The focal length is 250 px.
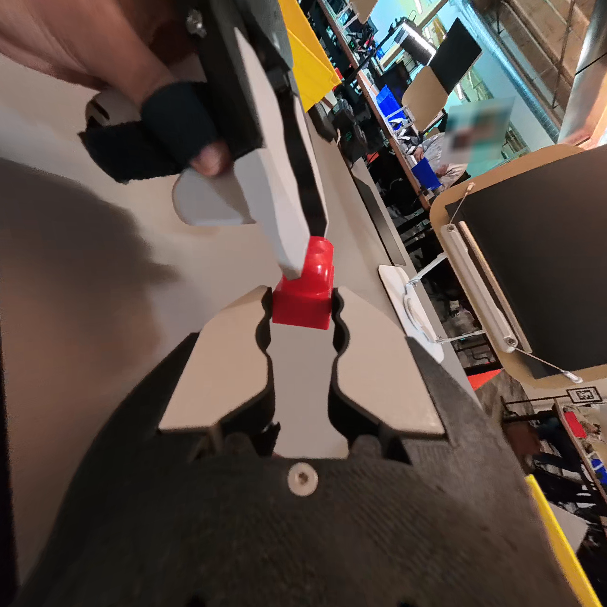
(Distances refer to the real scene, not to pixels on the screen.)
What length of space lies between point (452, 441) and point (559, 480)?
17.301 ft

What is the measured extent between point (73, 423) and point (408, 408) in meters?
0.154

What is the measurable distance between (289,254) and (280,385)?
5.60 inches

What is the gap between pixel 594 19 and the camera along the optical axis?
2.496 metres

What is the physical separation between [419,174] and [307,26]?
5.450 ft

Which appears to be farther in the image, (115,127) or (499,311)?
(499,311)

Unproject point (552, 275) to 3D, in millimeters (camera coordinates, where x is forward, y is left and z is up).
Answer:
(359, -351, 39)

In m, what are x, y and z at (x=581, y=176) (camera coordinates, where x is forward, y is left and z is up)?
(0.376, -0.410, 0.187)

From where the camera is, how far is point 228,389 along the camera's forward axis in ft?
0.239

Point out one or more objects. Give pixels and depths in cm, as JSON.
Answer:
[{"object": "brick", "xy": [303, 295], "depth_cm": 12.9}]

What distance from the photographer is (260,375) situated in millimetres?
78

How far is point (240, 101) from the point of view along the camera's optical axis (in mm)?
87

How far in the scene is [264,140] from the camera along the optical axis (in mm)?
94

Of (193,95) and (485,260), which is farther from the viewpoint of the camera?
(485,260)

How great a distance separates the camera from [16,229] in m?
0.138

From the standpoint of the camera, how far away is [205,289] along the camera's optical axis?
208 mm

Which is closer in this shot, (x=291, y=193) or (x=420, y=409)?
(x=420, y=409)

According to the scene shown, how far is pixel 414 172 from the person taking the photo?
1.840 metres
